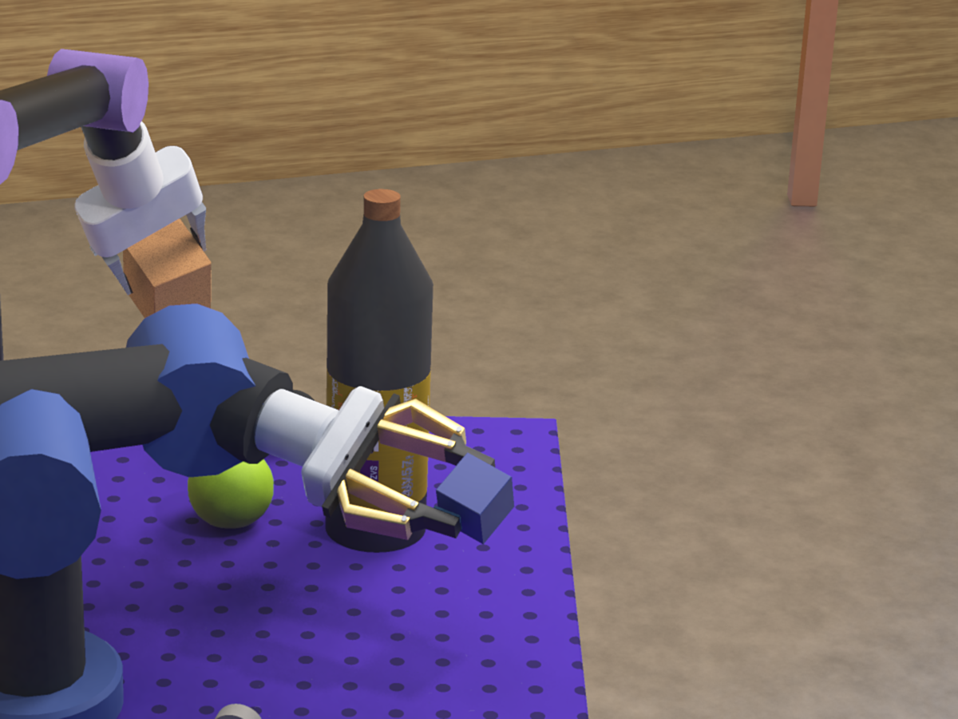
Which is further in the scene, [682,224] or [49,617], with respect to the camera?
[682,224]

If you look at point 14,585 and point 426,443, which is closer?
point 14,585

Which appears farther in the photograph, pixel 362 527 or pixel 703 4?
pixel 703 4

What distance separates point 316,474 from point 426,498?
0.852 ft

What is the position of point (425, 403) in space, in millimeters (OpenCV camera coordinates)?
(-45, 37, 2024)

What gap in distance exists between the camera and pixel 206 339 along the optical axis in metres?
1.889

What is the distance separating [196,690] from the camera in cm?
185.8

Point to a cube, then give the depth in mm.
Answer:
(477, 497), 1816 mm

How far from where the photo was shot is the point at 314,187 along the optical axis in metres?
4.824

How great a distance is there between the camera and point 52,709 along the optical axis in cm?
176.6

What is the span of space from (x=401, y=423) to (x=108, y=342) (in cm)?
232.3

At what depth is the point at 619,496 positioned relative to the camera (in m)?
3.716

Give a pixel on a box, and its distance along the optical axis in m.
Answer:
(168,270), 2.321 m

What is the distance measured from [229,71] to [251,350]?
0.812 m

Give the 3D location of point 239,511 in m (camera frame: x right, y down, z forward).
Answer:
(-0.205, 0.130, 2.050)

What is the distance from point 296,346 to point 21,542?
8.064 ft

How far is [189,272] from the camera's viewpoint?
2323 mm

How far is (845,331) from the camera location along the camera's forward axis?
14.092 ft

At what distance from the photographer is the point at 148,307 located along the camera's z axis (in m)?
2.349
